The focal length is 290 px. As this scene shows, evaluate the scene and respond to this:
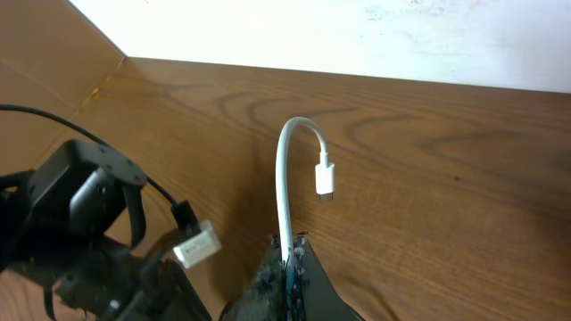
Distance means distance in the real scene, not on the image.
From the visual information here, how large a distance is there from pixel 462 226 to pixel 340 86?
280mm

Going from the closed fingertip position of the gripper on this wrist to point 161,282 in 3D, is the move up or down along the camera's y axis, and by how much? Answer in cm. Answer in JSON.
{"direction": "down", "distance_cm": 7.9}

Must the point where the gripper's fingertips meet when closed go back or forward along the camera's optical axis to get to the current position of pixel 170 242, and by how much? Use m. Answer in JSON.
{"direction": "forward", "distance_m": 0.185}

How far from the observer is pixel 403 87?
433 millimetres

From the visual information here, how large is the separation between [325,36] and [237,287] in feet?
1.264

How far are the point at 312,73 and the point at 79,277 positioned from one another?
0.446 m

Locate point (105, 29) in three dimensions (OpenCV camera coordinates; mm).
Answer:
(-506, -370, 820)

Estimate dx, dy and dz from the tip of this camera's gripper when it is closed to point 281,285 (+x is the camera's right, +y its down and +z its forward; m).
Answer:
(0.000, -0.004, -0.025)

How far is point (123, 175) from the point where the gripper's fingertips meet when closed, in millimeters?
207

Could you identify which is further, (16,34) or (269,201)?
(16,34)

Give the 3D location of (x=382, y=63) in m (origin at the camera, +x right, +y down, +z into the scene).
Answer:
(0.151, -0.145, 0.438)

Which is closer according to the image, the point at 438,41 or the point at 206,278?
the point at 438,41

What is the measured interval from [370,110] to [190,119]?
37.0 cm

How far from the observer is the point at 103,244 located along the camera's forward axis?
0.849 ft

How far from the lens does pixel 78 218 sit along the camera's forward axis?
0.231 m

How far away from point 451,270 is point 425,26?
0.285 metres

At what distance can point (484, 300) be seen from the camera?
0.895 ft

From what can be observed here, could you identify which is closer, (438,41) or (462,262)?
(462,262)

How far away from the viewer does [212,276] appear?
0.401 m

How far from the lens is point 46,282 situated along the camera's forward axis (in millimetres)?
232

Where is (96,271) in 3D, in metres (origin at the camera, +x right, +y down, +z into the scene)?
(-0.160, 0.097, 0.247)

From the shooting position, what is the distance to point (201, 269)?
16.34 inches

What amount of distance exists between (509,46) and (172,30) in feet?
2.047

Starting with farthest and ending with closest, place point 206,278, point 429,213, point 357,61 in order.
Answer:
point 357,61, point 206,278, point 429,213

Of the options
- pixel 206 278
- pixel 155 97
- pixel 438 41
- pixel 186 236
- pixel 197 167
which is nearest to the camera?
pixel 186 236

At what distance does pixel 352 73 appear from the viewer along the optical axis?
488 mm

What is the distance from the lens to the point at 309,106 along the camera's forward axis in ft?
1.609
